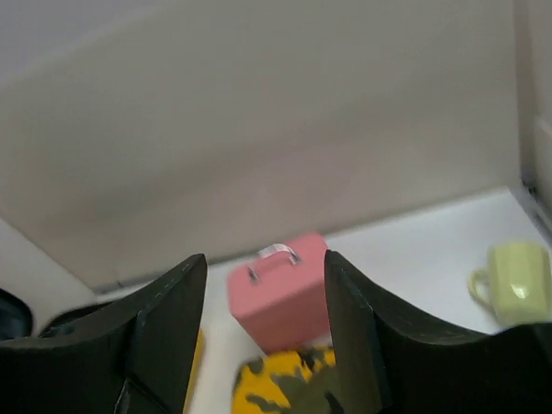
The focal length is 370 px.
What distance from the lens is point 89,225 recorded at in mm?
936

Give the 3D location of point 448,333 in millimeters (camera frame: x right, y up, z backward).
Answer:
(32, -23, -67)

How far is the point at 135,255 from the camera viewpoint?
0.992 metres

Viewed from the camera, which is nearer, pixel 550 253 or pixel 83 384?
pixel 83 384

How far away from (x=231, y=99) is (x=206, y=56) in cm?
8.7

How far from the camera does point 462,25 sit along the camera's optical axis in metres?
0.585

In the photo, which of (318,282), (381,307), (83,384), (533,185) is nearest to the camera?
(83,384)

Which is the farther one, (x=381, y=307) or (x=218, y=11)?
(x=218, y=11)

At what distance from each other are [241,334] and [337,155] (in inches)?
16.11

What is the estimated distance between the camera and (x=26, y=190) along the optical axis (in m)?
0.884

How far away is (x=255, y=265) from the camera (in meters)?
0.655

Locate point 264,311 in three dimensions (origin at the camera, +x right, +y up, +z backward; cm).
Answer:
(-1.9, -16.9, -59.3)

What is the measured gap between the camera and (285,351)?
2.155 ft

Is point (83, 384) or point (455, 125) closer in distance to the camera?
point (83, 384)

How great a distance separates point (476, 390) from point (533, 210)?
2.569ft

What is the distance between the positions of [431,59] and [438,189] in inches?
10.80

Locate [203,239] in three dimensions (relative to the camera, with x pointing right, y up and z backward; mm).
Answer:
(-182, -81, -930)

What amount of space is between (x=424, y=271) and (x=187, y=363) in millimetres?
636

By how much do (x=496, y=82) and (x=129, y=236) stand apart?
2.863 feet

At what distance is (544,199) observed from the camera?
2.270 feet

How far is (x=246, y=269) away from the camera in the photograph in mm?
668

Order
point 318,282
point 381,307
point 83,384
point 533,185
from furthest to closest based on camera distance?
point 533,185
point 318,282
point 381,307
point 83,384

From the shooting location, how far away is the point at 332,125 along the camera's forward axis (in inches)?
27.93
